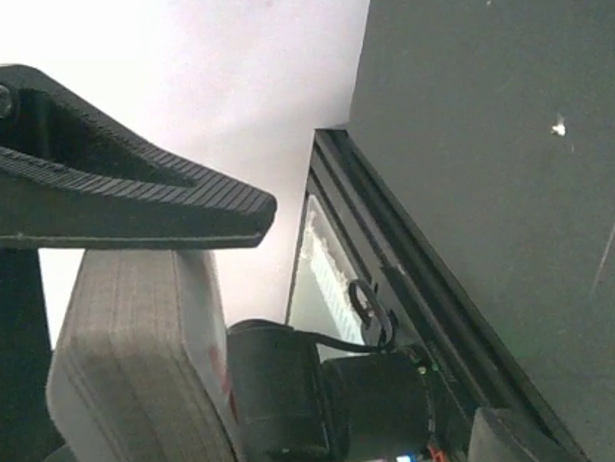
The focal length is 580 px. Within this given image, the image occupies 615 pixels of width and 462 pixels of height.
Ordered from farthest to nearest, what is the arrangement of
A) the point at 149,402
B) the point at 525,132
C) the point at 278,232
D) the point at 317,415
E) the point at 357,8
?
the point at 278,232, the point at 357,8, the point at 317,415, the point at 525,132, the point at 149,402

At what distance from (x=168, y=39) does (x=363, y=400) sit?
35.1 centimetres

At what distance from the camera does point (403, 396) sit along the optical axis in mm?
333

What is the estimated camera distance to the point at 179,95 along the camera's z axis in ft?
1.754

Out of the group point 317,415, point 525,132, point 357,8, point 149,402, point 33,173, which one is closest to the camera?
point 149,402

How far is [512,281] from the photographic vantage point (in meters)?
0.291

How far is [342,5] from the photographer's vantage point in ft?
1.685

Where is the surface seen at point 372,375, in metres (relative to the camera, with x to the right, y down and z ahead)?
(0.038, 0.084, 0.337)

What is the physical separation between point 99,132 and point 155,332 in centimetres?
6.6

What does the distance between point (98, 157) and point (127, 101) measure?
436 millimetres

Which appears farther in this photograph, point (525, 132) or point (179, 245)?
point (525, 132)

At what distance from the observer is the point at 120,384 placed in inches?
2.71

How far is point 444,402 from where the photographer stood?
32.9 centimetres

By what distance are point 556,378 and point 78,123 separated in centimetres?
23.1

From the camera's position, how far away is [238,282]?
69.3 cm

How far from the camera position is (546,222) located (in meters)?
0.265

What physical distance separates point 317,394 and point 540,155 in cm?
16.7

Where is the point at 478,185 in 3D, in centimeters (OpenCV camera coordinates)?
(9.3, -2.5, 31.8)

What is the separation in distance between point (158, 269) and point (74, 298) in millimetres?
14

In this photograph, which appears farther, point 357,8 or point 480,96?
point 357,8

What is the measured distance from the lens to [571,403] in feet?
0.828

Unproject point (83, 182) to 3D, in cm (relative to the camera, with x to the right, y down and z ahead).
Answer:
(-3.7, -0.8, 9.5)
